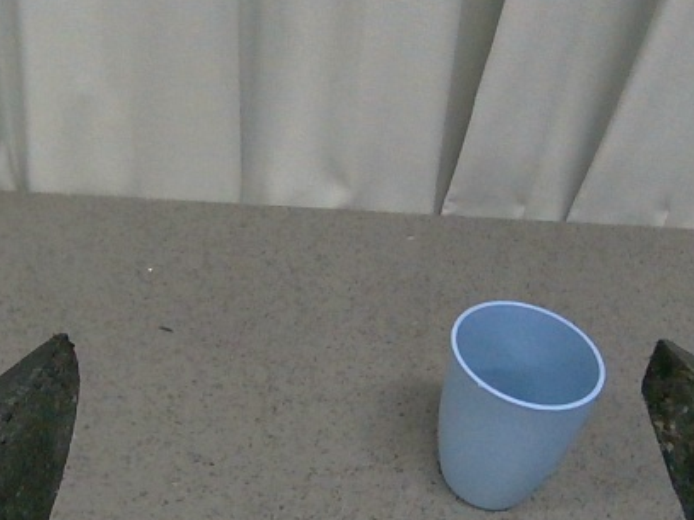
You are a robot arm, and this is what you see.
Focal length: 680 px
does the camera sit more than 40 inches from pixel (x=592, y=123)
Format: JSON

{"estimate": false}

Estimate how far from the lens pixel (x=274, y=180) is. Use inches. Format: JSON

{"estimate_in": 25.8}

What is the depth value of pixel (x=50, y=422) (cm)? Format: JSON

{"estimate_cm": 8.6}

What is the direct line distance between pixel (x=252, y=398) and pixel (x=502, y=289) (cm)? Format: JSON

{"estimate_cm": 24.4}

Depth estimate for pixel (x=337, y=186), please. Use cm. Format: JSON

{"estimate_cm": 65.9}

